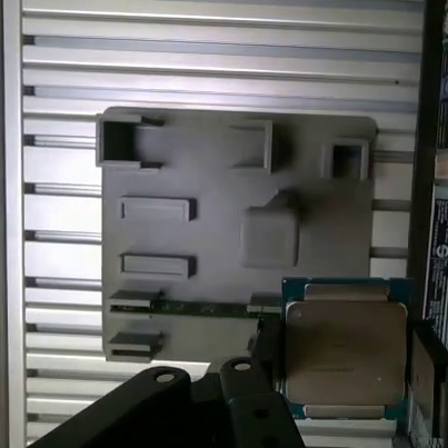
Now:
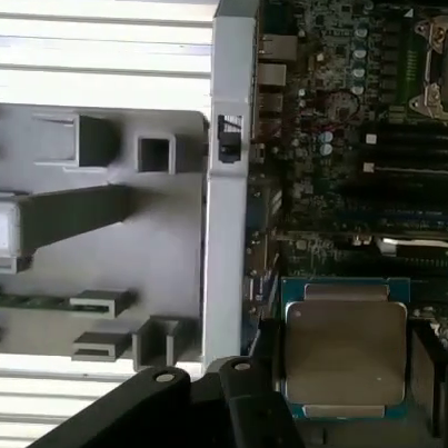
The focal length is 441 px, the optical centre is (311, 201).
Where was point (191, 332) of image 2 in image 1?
hidden
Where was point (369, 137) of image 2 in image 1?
out of view
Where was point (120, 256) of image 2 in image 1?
hidden
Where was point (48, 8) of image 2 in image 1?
[220, 13]
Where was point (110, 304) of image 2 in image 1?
hidden
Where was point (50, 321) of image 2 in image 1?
[214, 328]
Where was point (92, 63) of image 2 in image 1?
[263, 69]
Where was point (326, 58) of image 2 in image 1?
out of view
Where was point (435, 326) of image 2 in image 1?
out of view
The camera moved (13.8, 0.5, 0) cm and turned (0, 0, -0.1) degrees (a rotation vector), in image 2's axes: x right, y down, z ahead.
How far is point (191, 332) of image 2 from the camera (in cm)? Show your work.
Same point in image 1: hidden, so can't triangulate
Estimated depth ≈ 36.4 cm
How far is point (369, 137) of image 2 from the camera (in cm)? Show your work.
Same point in image 1: out of view, so can't triangulate
Estimated depth ≈ 31.2 cm
